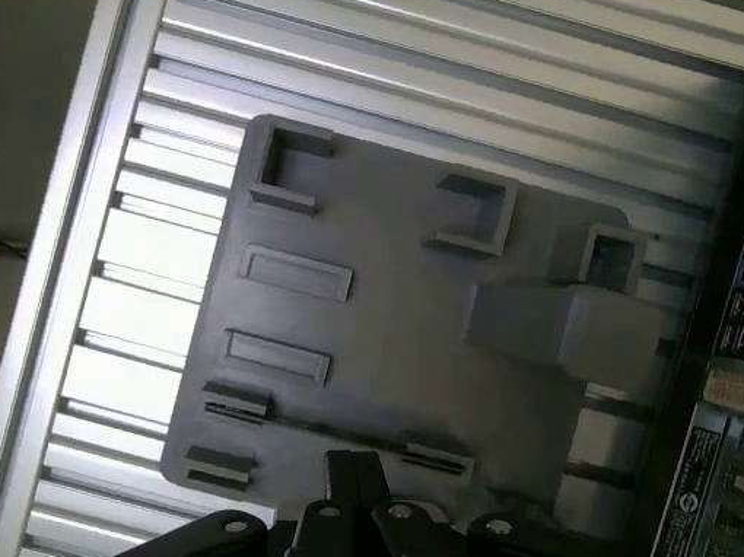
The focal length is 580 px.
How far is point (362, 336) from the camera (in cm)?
31.1
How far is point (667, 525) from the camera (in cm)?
30.4
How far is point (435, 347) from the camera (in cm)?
31.2
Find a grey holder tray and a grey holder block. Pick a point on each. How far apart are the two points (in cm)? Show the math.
Grey holder tray: at (420, 311), depth ≈ 31.2 cm
Grey holder block: at (598, 255), depth ≈ 29.8 cm
Offset in the image plane ≈ 9.5 cm
Depth offset = 31.2 − 29.8 = 1.4 cm
Distance = √(offset in the image plane² + depth offset²) = √(9.5² + 1.4²) = 9.6 cm
